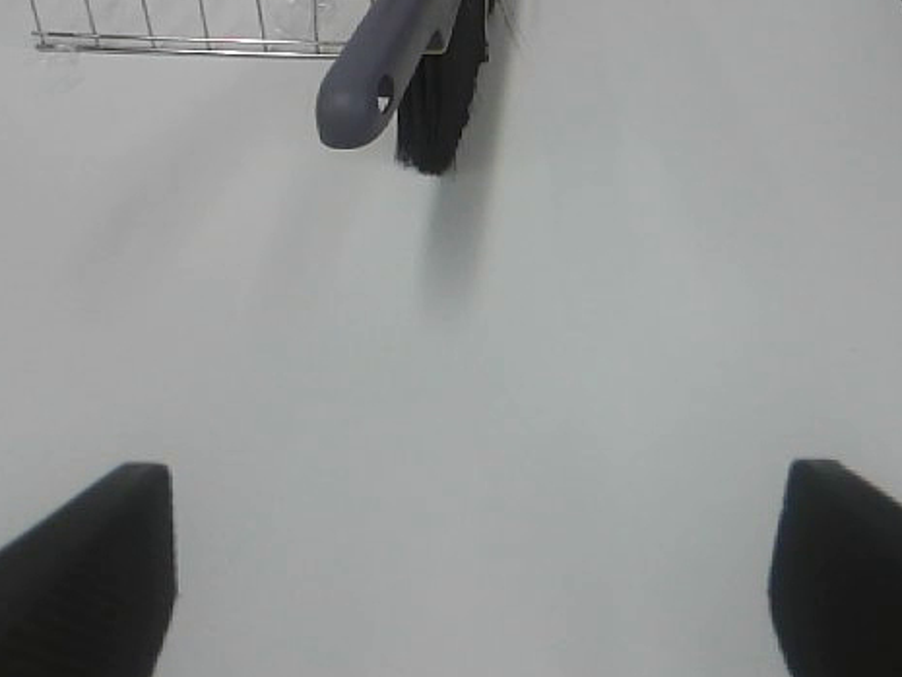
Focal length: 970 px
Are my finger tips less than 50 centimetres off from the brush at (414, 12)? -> Yes
